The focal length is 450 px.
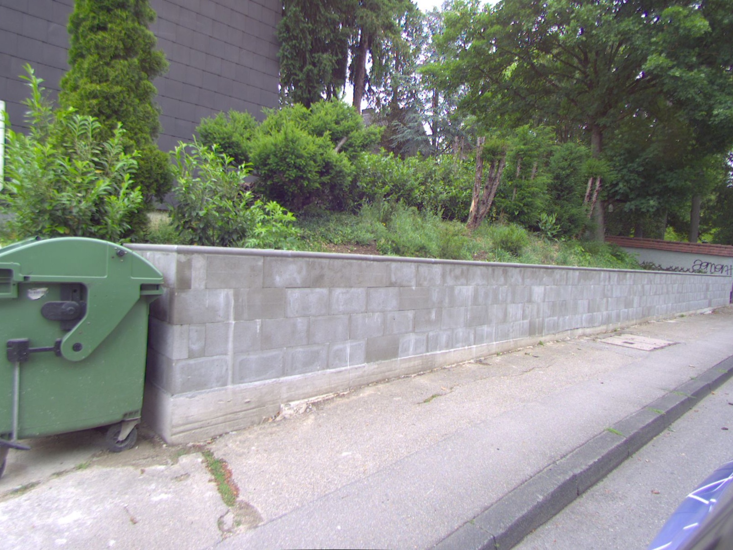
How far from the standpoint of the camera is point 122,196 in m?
4.14

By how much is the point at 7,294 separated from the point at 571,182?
13847mm

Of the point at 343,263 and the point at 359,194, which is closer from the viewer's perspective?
the point at 343,263

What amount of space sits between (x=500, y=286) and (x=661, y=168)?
14360 mm

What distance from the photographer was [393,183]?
34.7 feet

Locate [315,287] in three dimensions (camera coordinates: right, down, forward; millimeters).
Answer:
(-465, 112, 4143)

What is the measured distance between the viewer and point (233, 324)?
11.7 feet

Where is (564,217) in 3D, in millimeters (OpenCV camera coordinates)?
(5707, -1602, 13546)

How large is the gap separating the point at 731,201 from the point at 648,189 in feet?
32.2

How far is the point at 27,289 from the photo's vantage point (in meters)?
2.60

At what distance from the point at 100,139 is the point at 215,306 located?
253 cm

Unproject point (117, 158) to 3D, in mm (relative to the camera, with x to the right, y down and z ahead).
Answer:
(-2482, -1109, 4363)

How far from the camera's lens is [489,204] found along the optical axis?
10.7 metres

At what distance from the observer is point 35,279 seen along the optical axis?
2566 mm

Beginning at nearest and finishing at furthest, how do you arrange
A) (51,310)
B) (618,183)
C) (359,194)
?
(51,310), (359,194), (618,183)

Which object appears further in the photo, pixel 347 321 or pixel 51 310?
pixel 347 321

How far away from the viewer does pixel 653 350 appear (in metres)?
7.36

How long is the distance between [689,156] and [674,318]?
9.05 metres

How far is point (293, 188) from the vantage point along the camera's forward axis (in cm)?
643

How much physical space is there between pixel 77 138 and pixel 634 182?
18.2 metres

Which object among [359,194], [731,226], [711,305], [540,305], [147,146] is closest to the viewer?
[147,146]

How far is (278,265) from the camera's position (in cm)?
383

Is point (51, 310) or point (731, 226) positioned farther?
point (731, 226)
